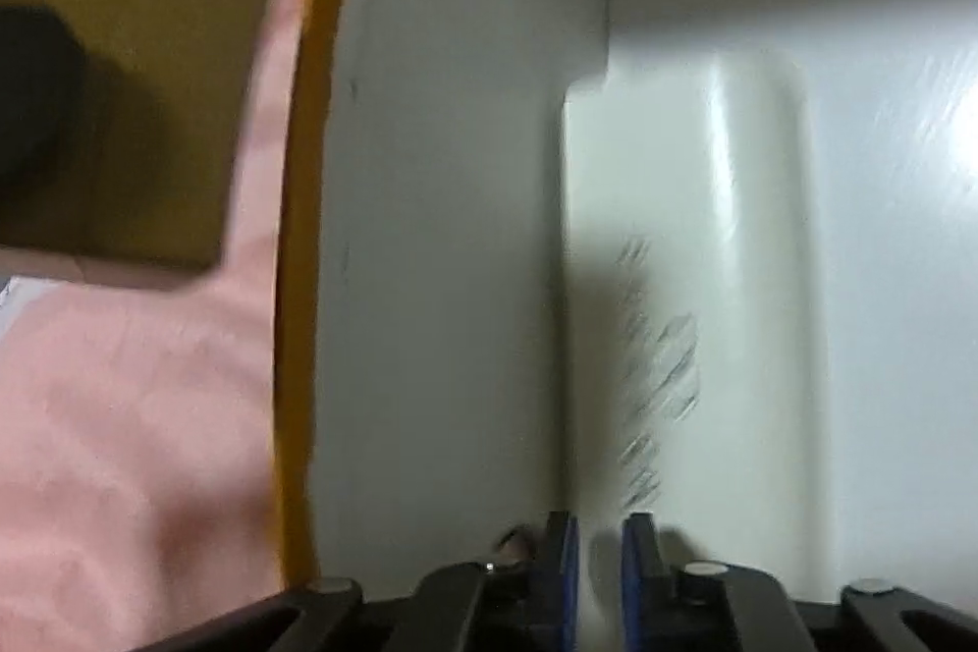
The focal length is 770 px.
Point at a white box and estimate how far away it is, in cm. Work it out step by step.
Pixel: (694, 274)
Edge pixels: (569, 364), (820, 357)
Apparent size = sqrt((820 - 569)^2 + (364 - 357)^2) = 251 px
Real size ≈ 6.2 cm
Distance = focal length * real size / apparent size = 770 * 6.2 / 251 = 19.0 cm
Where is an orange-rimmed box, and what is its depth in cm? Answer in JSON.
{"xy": [306, 173], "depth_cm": 12.3}
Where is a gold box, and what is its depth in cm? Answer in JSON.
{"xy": [104, 72], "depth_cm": 5.9}
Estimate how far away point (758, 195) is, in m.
0.18
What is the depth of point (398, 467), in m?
0.14
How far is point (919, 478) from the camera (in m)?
0.18
